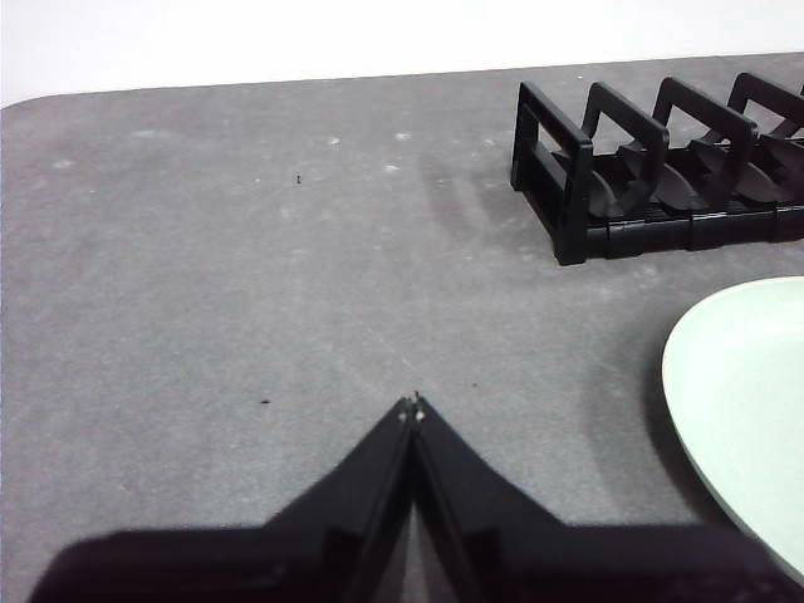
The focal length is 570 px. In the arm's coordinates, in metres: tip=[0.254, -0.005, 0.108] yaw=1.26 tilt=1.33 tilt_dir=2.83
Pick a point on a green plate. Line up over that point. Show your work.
Green plate: at (740, 403)
Where the gripper would land: below the picture
Error right in the picture: about 0.148 m
Error up in the picture: about 0.095 m
Picture right, in the arm's axes = (cos(yaw), sin(yaw)) = (cos(1.26), sin(1.26)) = (0.306, 0.952)
Picture up, in the arm's axes = (-sin(yaw), cos(yaw)) = (-0.952, 0.306)
Move = error right * picture right + error up * picture up = 0.148 * (0.306, 0.952) + 0.095 * (-0.952, 0.306) = (-0.045, 0.170) m
New position = tip + move = (0.254, -0.005) + (-0.045, 0.170) = (0.209, 0.165) m
Length of the move = sqrt((-0.045)^2 + 0.170^2) = 0.176 m
Lined up before moving (within 0.02 m)? 0.176 >= 0.02, so no
